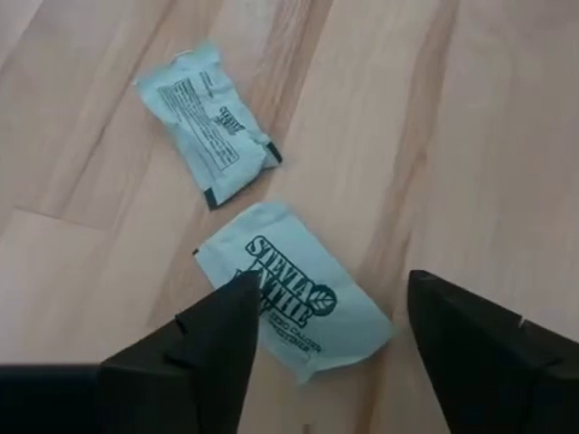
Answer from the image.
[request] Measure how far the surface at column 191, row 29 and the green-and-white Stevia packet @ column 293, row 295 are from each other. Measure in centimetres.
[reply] 12.0 cm.
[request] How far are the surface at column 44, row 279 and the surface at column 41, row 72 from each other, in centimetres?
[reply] 9.4 cm.
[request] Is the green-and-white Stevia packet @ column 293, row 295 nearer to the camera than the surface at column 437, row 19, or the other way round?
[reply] The green-and-white Stevia packet @ column 293, row 295.
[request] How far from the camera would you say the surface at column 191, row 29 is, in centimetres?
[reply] 16.2 cm.
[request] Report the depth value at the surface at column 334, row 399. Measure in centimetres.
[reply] 10.7 cm.
